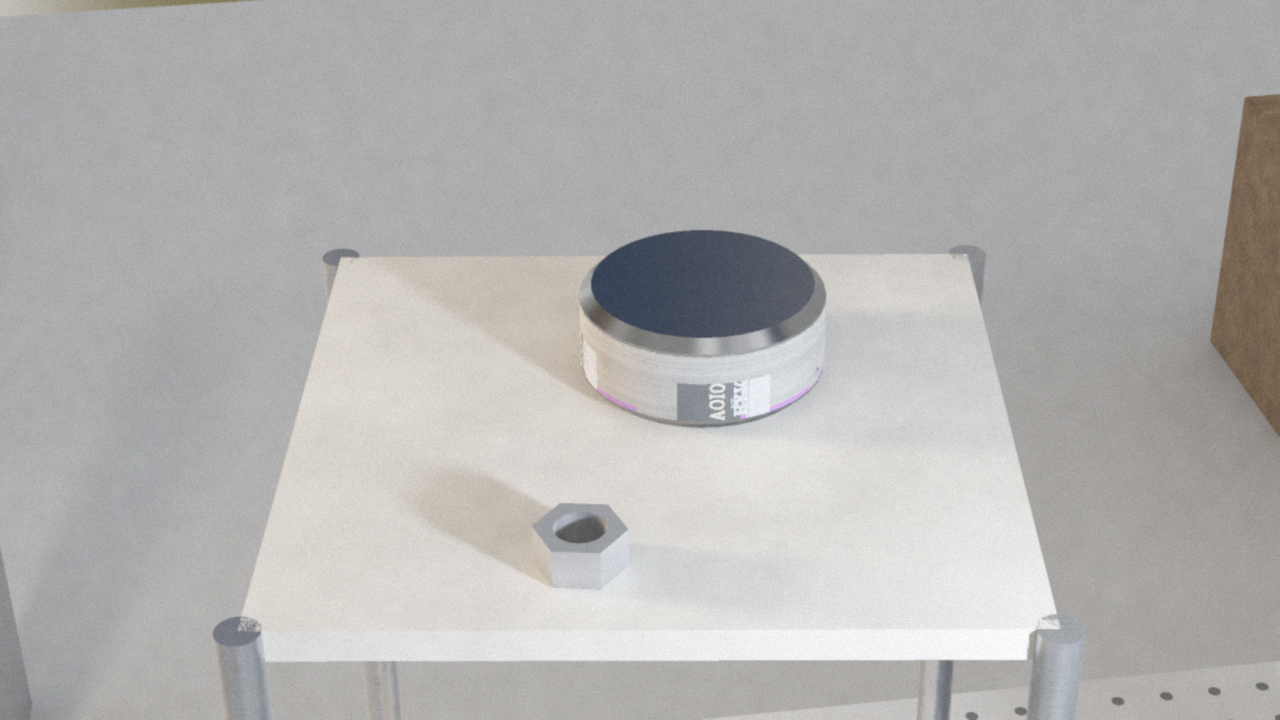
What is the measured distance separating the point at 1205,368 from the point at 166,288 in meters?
1.873

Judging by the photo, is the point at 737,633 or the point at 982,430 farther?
the point at 982,430

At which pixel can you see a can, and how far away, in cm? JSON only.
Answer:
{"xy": [702, 328], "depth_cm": 71.5}

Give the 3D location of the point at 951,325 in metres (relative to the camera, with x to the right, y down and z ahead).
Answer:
(0.113, -0.013, 0.784)

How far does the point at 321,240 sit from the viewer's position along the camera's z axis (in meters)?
4.153

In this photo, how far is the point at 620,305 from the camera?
2.392ft

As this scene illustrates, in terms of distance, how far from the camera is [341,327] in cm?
78.9

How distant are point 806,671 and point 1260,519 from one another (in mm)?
803

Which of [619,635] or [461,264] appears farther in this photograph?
[461,264]

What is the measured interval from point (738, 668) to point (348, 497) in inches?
93.56

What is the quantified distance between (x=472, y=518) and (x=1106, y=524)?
108.16 inches

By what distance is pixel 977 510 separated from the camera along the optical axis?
0.684 m

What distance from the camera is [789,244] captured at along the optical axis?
4.113 metres

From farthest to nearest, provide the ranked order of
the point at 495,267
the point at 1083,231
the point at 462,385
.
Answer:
the point at 1083,231
the point at 495,267
the point at 462,385

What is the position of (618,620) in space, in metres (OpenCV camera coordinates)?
(-0.006, 0.077, 0.638)

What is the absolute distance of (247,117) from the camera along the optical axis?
4.646 meters

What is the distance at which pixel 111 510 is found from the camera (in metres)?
3.382

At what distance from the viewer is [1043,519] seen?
332.8 centimetres
